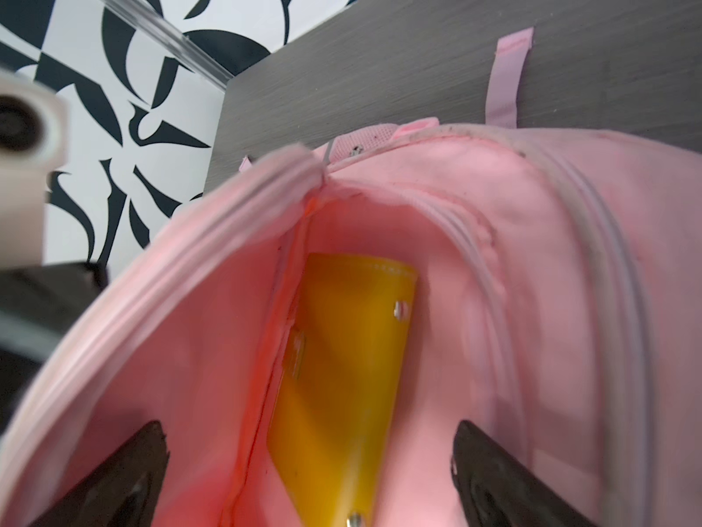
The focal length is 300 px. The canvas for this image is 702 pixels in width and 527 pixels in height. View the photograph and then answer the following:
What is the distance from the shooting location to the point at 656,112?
8.78 inches

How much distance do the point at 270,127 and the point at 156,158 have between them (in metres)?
0.277

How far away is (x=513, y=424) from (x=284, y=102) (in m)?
0.516

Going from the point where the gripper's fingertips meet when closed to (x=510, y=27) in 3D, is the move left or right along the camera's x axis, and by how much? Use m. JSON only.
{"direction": "right", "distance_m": 0.155}

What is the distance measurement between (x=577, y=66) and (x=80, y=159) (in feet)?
2.290

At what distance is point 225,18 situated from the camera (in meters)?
0.517

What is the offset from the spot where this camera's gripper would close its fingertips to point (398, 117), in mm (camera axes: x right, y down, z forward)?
(64, -204, 249)

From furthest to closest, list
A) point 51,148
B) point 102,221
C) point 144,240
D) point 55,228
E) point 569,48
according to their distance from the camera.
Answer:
point 144,240 > point 102,221 > point 55,228 > point 569,48 > point 51,148

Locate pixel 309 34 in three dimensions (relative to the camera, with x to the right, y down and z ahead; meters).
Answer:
(-0.073, -0.355, 0.486)

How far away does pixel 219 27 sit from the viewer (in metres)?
0.538

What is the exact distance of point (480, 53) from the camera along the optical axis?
11.90 inches

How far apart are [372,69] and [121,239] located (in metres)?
0.541

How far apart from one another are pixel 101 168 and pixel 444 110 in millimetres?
594

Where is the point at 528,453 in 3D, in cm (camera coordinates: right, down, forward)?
(5.6, 5.7, 10.3)

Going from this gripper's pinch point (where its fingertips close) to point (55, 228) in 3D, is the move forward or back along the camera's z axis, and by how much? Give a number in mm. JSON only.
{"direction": "forward", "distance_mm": 363}

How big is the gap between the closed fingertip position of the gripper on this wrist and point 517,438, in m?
0.068

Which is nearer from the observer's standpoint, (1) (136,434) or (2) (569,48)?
(1) (136,434)

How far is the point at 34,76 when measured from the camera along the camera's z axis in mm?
417

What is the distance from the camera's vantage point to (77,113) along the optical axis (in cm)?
46.4

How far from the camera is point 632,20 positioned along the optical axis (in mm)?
241

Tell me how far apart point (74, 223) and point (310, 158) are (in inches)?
24.73

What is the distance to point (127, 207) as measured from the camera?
53.8cm

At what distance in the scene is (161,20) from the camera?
535mm

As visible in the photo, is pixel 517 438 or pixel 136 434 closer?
pixel 136 434

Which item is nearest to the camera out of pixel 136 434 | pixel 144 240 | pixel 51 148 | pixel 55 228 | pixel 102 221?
pixel 136 434

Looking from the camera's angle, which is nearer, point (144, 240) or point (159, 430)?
point (159, 430)

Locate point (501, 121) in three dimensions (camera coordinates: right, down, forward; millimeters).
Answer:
(128, -115, 277)
